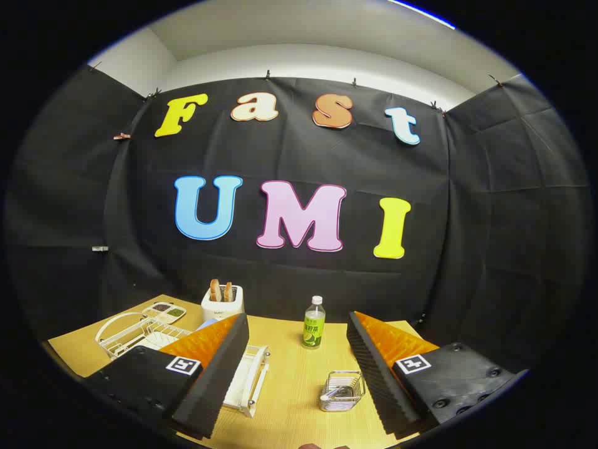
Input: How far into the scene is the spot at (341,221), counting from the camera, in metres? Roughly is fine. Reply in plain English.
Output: Roughly 0.83 m from the viewpoint.
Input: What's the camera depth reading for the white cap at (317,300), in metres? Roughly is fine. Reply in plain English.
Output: It's about 0.53 m away.
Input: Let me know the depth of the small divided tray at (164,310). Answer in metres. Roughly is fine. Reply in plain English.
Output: 0.59 m, roughly.
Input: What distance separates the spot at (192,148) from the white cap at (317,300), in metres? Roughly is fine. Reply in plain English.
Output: approx 0.91 m
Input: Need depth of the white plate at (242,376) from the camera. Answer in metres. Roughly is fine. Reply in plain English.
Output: It's about 0.35 m away.
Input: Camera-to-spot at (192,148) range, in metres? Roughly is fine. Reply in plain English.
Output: 0.82 m from the camera.
